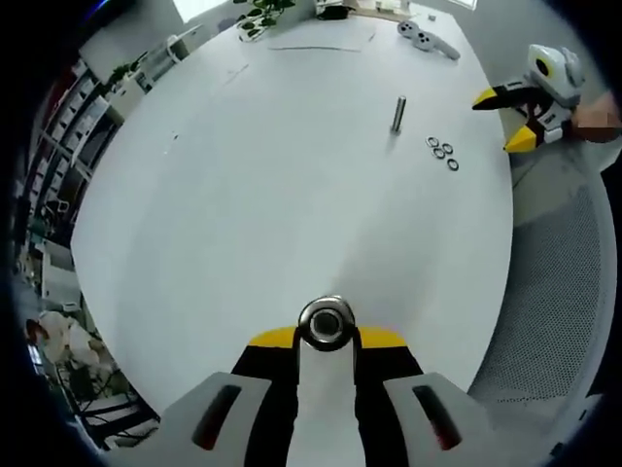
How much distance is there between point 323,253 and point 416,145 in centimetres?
18.9

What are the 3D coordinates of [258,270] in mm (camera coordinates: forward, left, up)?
(220, 72, -37)

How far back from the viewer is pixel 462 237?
20.1 centimetres

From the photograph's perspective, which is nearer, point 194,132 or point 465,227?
point 465,227

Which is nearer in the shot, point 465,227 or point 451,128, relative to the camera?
point 465,227

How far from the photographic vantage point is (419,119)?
248 millimetres

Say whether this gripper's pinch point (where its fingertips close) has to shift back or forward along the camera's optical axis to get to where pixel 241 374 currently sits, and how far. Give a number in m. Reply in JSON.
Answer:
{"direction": "back", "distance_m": 0.061}

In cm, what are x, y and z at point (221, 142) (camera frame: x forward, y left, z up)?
(27.8, 16.4, 15.3)

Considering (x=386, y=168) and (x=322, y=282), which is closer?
(x=322, y=282)

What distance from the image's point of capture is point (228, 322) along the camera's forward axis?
0.208 metres

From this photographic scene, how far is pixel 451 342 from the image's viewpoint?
17.4 cm

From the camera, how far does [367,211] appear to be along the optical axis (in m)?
0.222

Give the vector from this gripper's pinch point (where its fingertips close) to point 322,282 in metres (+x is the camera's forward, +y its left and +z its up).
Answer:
(0.085, -0.002, 0.004)

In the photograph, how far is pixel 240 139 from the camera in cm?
27.3

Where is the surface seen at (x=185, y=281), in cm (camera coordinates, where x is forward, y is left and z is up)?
(22.7, 18.5, -5.9)

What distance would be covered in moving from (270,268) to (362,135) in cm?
20.4

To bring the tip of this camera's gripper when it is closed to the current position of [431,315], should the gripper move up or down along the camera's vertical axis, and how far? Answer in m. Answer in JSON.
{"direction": "down", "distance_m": 0.033}

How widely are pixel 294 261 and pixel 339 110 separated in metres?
0.226

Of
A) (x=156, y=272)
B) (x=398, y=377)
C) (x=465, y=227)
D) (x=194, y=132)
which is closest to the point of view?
(x=398, y=377)

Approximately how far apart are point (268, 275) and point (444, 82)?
472 mm

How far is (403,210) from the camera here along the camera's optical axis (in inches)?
8.55

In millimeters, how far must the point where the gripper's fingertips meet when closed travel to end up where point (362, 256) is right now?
102

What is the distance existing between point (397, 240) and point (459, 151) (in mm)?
172

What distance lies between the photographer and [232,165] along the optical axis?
0.856 feet

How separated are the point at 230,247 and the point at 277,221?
66 mm

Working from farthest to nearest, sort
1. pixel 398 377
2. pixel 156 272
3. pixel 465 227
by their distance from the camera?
pixel 156 272
pixel 465 227
pixel 398 377

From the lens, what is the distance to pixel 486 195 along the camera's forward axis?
0.209 meters
